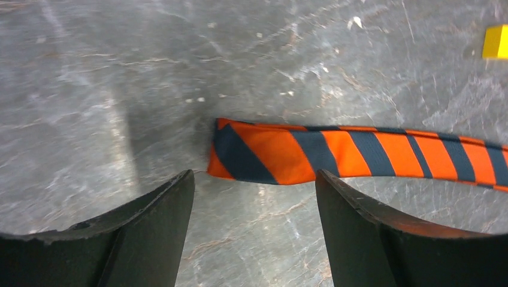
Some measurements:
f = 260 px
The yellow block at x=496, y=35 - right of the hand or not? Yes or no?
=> Yes.
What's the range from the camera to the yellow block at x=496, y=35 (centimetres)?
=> Looks like 21.6cm.
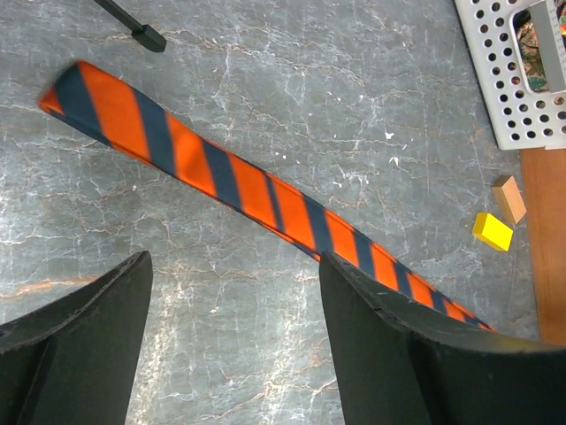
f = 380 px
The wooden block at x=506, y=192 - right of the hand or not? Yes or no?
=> Yes.
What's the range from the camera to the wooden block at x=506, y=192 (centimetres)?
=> Looks like 41.6cm.
